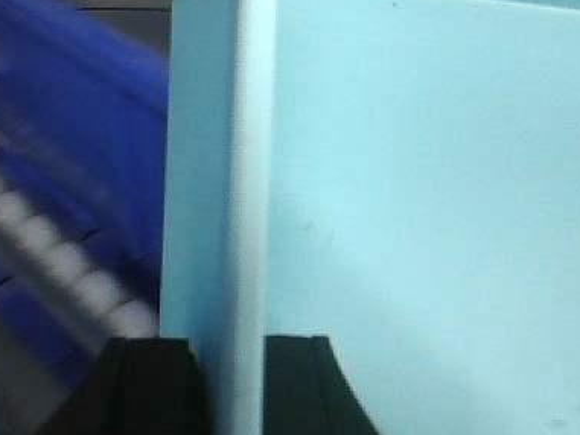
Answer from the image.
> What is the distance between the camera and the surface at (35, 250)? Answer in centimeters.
50.9 cm.
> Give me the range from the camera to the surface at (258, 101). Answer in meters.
0.104 m.
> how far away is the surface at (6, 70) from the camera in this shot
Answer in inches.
18.6 in.
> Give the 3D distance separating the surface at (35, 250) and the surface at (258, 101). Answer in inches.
17.4 in.
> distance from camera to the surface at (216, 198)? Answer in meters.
0.117 m.
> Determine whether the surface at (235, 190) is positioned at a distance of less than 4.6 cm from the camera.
No.
